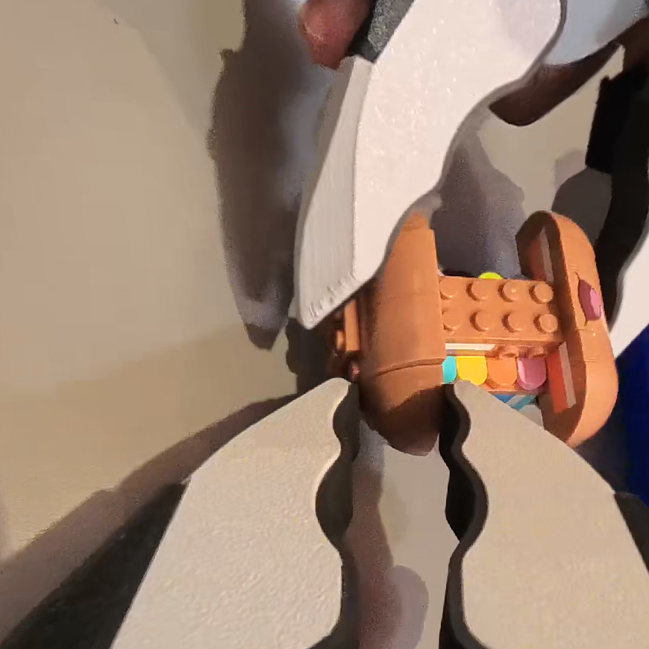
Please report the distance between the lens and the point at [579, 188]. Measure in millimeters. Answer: Approximately 188 mm
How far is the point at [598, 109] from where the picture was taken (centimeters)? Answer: Approximately 17.1 cm
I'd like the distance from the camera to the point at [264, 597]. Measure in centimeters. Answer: Approximately 7.3 cm
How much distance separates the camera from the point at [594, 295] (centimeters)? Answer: Approximately 14.2 cm
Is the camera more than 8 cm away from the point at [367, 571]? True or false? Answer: True
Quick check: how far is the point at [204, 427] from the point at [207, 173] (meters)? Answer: Approximately 0.073 m
